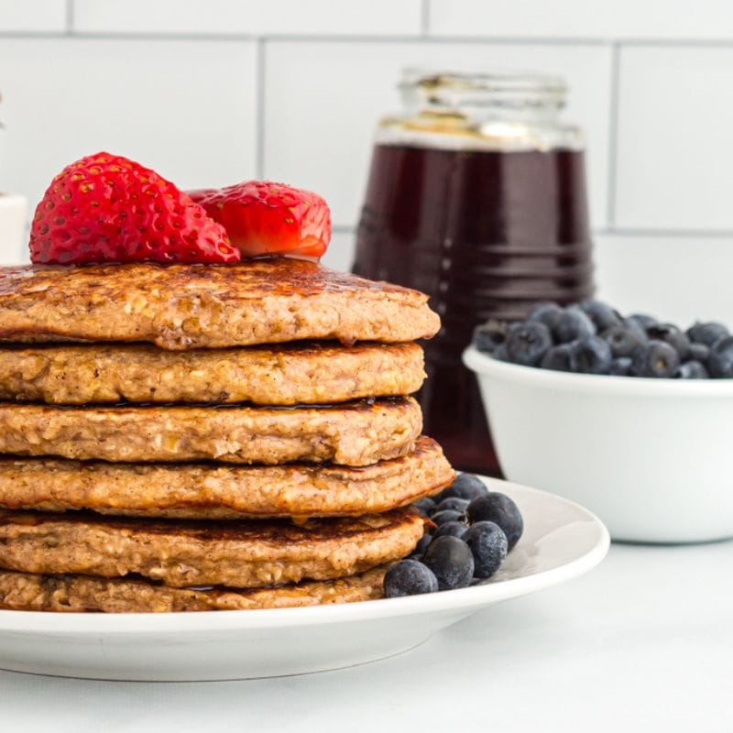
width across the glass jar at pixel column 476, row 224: 7.6 cm
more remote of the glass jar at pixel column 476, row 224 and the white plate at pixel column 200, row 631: the glass jar
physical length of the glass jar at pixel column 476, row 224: 13.0 cm
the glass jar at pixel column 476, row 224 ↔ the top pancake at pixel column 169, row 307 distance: 24.5 cm
